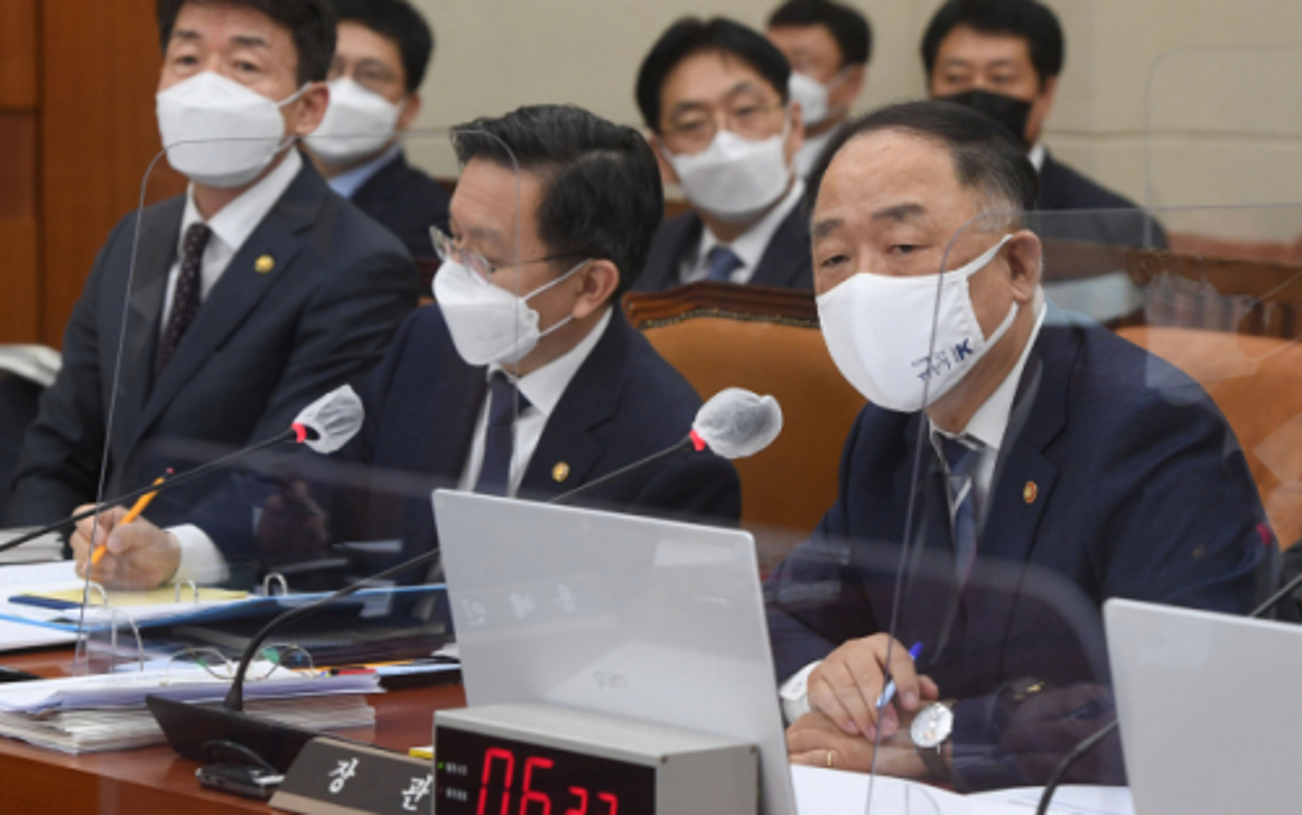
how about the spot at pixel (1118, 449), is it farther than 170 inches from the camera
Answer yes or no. no
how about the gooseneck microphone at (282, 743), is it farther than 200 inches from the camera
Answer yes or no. no
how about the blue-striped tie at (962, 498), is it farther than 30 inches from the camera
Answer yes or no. yes
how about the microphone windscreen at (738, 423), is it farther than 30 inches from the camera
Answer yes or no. yes
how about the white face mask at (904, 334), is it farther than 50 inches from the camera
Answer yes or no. yes
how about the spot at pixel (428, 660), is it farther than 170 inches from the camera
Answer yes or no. no
